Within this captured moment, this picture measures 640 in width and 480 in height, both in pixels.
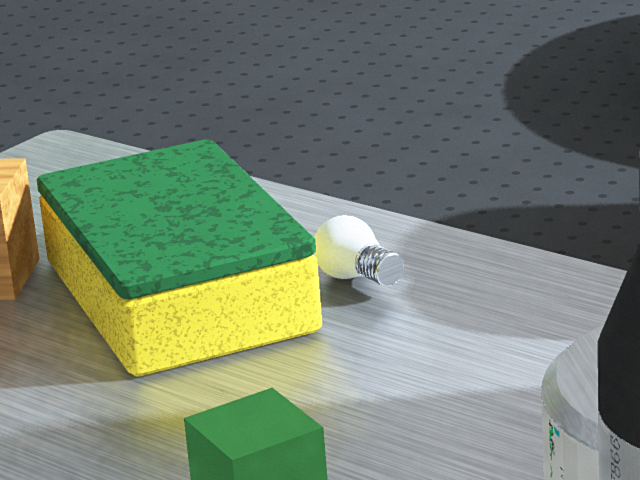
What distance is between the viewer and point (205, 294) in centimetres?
63.6

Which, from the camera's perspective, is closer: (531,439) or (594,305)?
(531,439)

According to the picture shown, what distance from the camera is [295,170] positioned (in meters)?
0.79

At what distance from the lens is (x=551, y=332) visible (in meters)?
0.65

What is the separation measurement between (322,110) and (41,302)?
0.648ft

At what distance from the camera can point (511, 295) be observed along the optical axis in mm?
673

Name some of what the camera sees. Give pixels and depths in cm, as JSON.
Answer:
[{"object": "sponge", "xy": [179, 256], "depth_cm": 63.9}]

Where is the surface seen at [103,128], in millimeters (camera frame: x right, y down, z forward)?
(-91, -47, 847)

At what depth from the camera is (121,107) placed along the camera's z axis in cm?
86.9

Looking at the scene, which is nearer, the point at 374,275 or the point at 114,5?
the point at 374,275

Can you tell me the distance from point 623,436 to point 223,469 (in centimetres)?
15.0

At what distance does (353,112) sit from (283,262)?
21.1 centimetres

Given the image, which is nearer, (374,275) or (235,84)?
(374,275)

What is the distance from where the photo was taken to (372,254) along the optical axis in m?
0.67

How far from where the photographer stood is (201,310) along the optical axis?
25.10 inches

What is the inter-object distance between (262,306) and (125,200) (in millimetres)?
70

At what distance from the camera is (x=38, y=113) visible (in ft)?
2.85

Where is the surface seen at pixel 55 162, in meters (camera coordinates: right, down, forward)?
(-0.106, -0.031, 0.810)
